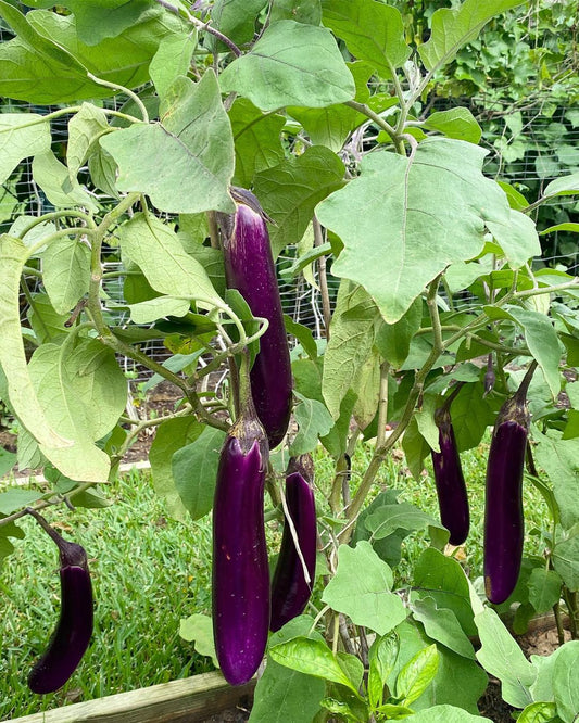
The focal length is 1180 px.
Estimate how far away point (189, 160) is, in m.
0.936
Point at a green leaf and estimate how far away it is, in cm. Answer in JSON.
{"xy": [412, 218], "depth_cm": 98.0}
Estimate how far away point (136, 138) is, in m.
0.973
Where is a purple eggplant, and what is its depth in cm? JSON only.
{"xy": [240, 553], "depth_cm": 106.2}
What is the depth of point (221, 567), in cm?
106.6
